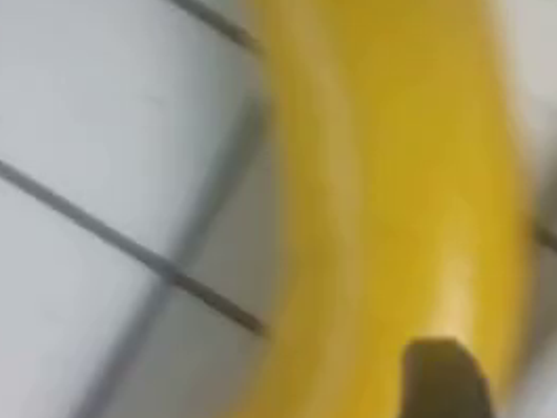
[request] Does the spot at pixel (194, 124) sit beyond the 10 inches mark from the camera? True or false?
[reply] false
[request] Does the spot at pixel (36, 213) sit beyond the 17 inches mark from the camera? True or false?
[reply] false
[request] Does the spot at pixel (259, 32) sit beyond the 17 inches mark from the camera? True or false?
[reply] false
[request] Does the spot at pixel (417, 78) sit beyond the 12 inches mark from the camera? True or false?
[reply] false
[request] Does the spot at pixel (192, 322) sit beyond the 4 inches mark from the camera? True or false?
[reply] true
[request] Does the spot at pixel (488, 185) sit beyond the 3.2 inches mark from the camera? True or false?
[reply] true
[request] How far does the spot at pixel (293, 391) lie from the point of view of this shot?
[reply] 7.3 inches
